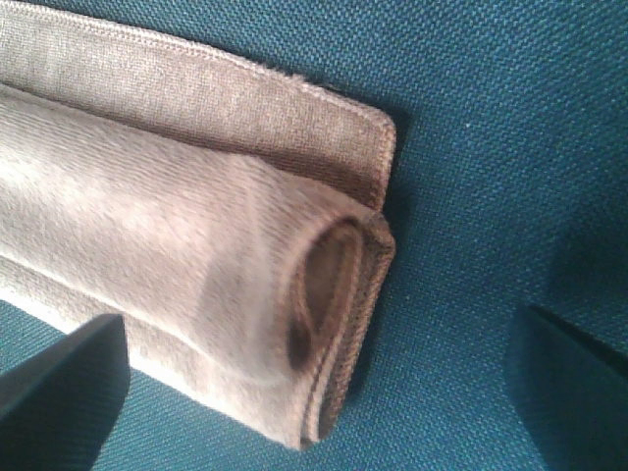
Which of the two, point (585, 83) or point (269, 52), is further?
point (269, 52)

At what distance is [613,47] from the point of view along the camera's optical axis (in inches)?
4.94

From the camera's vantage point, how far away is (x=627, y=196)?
5.06 inches

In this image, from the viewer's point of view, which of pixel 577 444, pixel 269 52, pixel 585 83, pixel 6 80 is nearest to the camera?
pixel 577 444

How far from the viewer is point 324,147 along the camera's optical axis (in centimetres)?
14.9

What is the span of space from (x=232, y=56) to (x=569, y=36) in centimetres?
9.7

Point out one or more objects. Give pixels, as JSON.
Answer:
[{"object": "towel", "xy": [196, 255]}]

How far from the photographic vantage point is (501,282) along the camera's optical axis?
14.3 centimetres

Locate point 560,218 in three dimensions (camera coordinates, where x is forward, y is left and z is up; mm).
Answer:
(135, -67, 0)

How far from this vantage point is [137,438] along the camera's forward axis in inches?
7.99

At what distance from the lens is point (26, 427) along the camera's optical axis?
0.263 ft

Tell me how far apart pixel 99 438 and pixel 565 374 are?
0.10 m

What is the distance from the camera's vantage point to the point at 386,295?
0.516ft

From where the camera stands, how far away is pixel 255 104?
6.14 inches

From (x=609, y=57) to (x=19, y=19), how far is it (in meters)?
0.20

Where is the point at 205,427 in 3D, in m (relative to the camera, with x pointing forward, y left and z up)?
(0.190, 0.042, -0.080)

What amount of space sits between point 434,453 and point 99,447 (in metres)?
0.10

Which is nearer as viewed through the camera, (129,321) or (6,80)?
(129,321)
